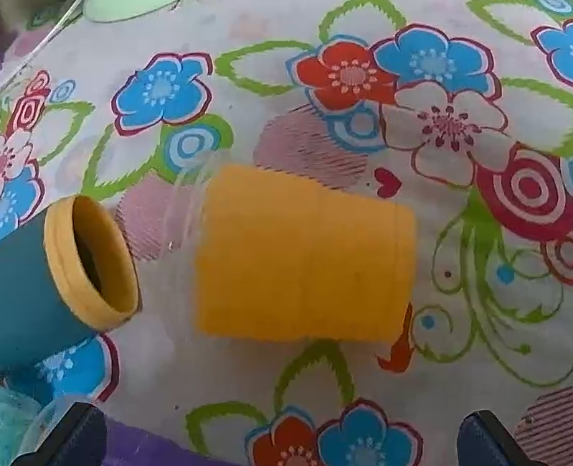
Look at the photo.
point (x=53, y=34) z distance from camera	14.6 in
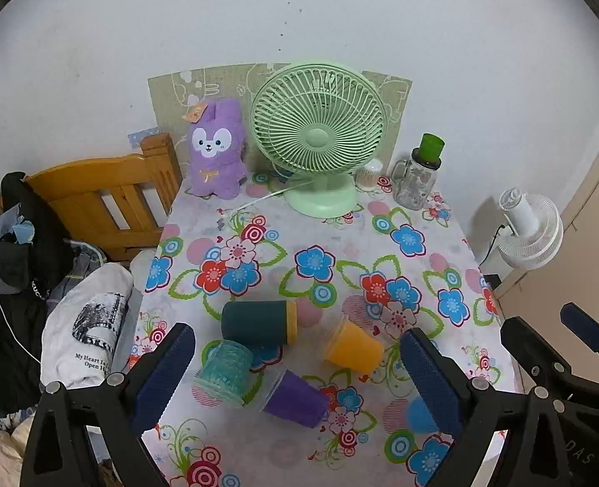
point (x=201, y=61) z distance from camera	16.1 in
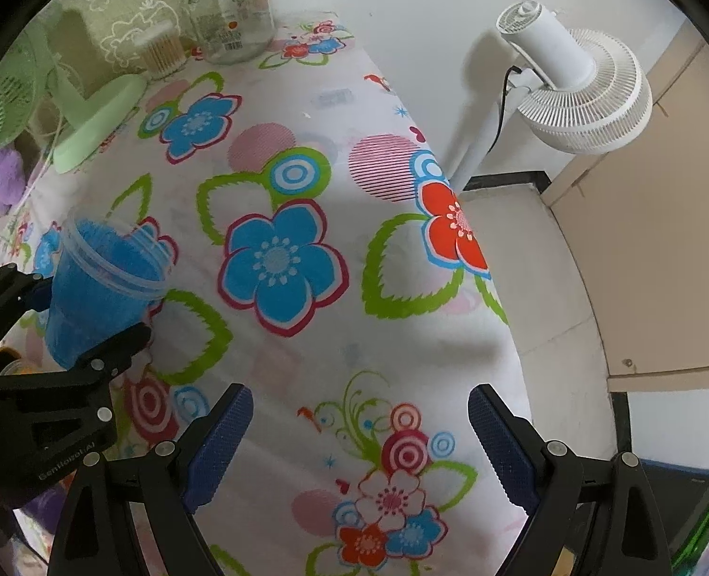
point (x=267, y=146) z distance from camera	7.8 in
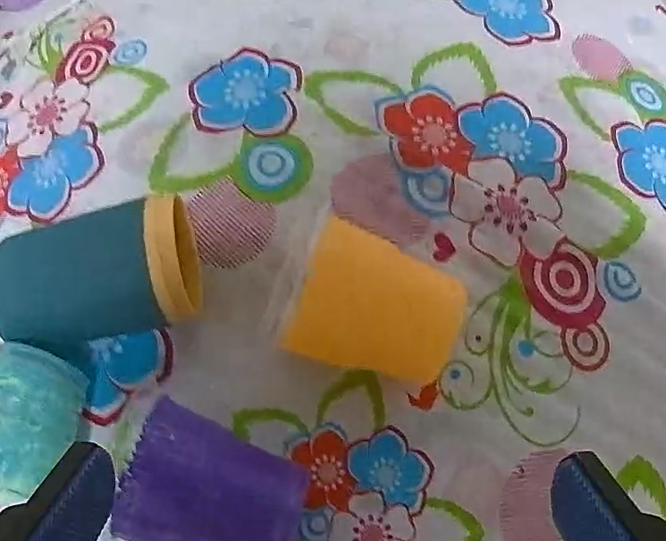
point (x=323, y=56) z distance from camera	14.3 in
